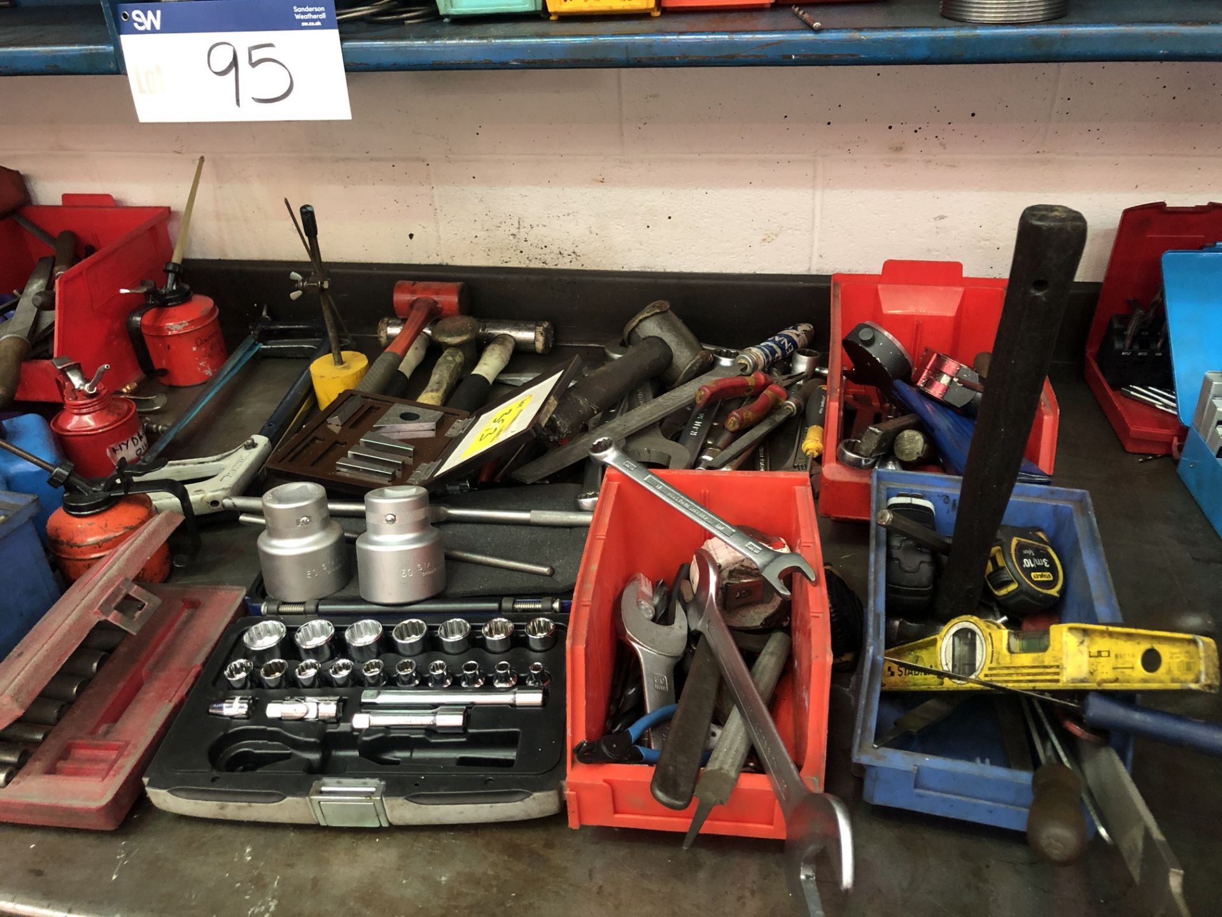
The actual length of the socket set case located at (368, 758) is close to 28.7 centimeters.
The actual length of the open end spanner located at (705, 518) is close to 19.0 centimeters.
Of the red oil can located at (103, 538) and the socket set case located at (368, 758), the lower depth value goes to the socket set case.
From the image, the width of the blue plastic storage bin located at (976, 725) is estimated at 19.9 centimeters.
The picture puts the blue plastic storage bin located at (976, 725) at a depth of 87.4 centimeters.
